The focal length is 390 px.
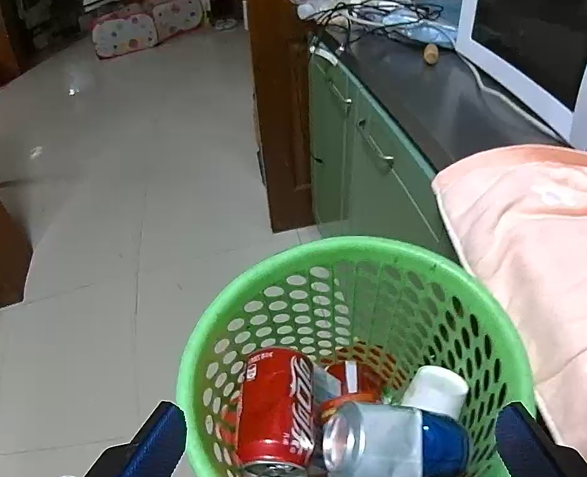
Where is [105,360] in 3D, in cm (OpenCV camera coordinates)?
(-59.3, 35.0, 106.6)

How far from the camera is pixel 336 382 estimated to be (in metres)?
0.400

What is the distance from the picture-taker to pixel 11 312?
4.001 ft

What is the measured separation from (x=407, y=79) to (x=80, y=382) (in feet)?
3.823

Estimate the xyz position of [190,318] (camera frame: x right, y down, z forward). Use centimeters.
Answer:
(-32.1, 23.8, 115.3)

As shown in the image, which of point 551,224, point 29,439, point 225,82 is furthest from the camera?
point 225,82

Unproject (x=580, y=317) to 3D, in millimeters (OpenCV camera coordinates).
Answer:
(218, 54, 234)

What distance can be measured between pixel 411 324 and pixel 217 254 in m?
1.026

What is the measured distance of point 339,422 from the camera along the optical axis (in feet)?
0.836

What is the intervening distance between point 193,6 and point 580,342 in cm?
416.6

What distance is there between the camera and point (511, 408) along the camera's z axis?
89mm

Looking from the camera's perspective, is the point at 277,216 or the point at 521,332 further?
the point at 277,216

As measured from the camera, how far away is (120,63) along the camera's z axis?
3093mm

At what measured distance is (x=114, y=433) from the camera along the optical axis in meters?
0.904

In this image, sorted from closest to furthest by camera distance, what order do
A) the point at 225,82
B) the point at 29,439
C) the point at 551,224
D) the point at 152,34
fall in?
the point at 551,224 → the point at 29,439 → the point at 225,82 → the point at 152,34

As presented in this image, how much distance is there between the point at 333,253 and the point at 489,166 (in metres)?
0.181

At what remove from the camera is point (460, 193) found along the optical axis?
0.349 m

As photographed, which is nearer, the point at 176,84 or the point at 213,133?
the point at 213,133

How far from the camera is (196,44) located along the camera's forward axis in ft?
10.372

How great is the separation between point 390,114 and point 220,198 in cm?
108.5

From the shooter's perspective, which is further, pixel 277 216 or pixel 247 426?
pixel 277 216

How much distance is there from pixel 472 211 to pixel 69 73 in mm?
4143

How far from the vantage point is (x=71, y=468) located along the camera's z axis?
828mm
